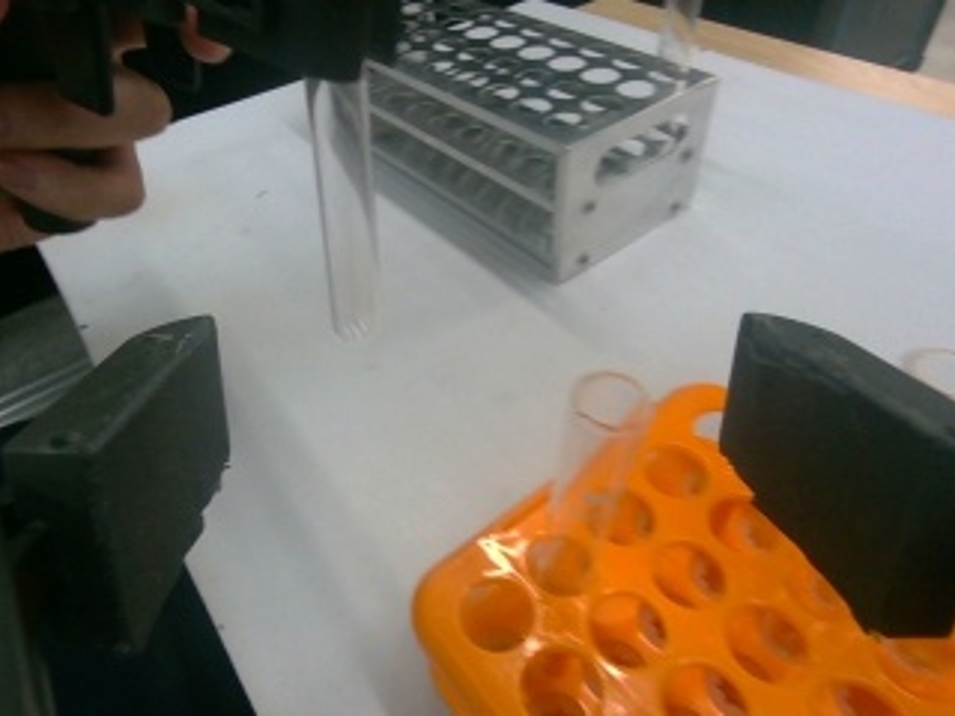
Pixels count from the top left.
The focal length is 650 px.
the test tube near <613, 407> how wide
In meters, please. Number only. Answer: 0.014
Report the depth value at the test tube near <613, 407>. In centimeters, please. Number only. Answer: 12.3
